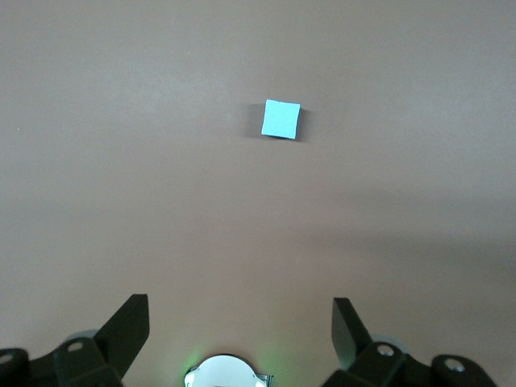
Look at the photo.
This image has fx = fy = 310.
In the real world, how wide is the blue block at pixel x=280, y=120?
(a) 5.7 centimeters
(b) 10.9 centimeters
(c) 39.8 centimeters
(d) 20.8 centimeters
(a) 5.7 centimeters

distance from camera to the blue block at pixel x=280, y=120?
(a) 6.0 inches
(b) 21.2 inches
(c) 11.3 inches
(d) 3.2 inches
(b) 21.2 inches

